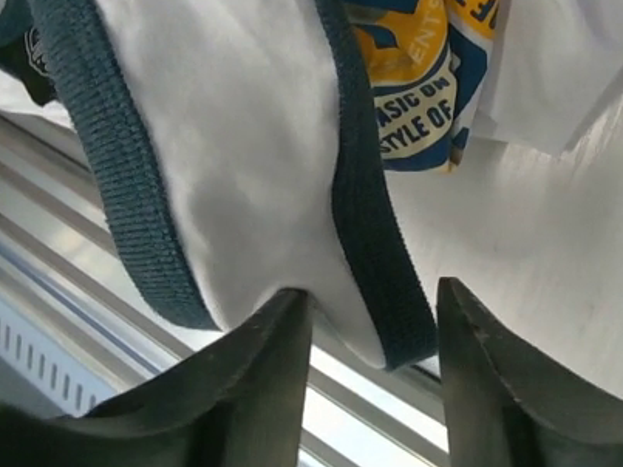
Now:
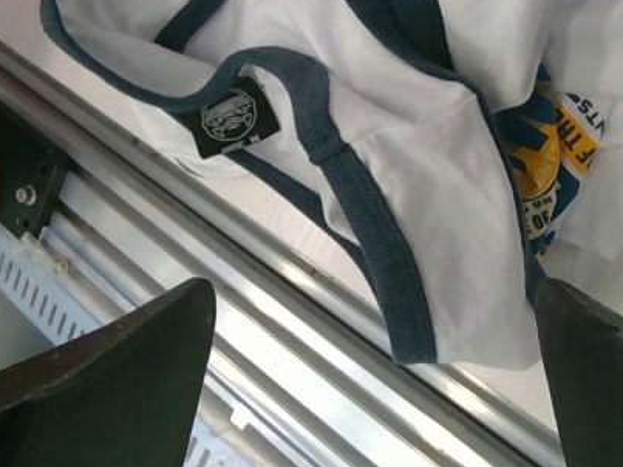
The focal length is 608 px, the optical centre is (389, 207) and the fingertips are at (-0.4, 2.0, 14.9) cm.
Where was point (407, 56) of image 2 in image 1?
out of view
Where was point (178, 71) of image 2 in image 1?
out of view
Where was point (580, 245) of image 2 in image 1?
[513, 142]
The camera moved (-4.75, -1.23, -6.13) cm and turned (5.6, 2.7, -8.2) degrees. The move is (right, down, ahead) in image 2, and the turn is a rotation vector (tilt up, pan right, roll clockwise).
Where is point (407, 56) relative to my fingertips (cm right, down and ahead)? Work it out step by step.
In image 1: out of view, so can't triangulate
Depth ≈ 18.9 cm
Right of the camera = (x - centre x) × depth / focal length = (407 - 389) × 18.9 / 608 = 0.6 cm
Down from the camera = (y - centre y) × depth / focal length = (56 - 207) × 18.9 / 608 = -4.7 cm
Offset = (right, down, depth) - fingertips = (0.6, -4.7, 18.9) - (-0.4, 2.0, 14.9) = (1.0, -6.7, 4.0) cm
Between the fingers? no
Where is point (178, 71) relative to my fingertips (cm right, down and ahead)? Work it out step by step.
In image 1: out of view, so can't triangulate
Depth ≈ 27.2 cm
Right of the camera = (x - centre x) × depth / focal length = (178 - 389) × 27.2 / 608 = -9.4 cm
Down from the camera = (y - centre y) × depth / focal length = (71 - 207) × 27.2 / 608 = -6.1 cm
Offset = (right, down, depth) - fingertips = (-9.4, -6.1, 27.2) - (-0.4, 2.0, 14.9) = (-9.0, -8.1, 12.3) cm
Between the fingers? no
